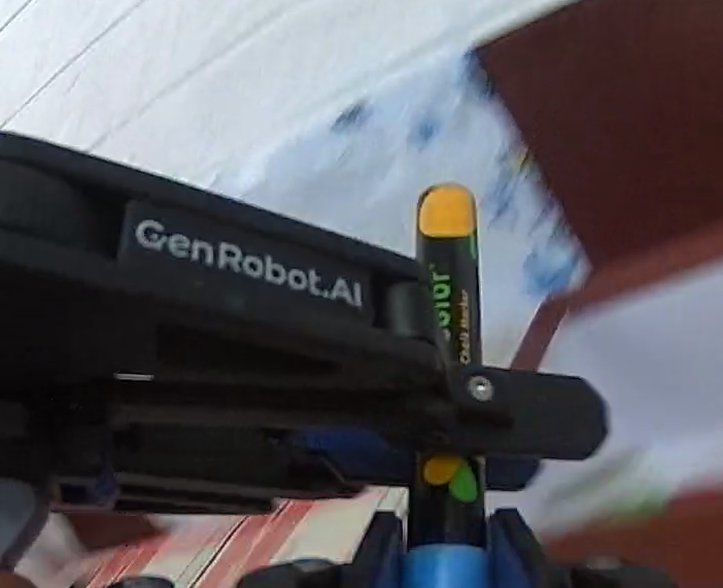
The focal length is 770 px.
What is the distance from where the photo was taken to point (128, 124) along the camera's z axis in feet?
1.966

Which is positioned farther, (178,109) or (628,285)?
(178,109)

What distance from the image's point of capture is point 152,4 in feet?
1.823

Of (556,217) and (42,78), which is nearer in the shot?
(556,217)

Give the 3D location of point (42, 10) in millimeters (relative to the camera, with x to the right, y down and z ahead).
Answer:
(-279, -246, 592)

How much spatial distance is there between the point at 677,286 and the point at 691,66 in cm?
16.8

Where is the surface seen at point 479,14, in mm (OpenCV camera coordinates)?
(73, -184, 476)

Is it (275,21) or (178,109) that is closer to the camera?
(275,21)

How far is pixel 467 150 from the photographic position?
0.488 m

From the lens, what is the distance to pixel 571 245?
1.582 feet

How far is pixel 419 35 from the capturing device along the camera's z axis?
19.48 inches

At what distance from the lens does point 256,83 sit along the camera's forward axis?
1.798 feet

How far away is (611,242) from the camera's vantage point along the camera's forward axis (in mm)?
472

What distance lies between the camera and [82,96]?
0.607 m

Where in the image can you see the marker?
(451, 282)

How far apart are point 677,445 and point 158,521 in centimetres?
52.9

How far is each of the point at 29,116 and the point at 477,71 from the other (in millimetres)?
407

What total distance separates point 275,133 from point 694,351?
1.116 feet
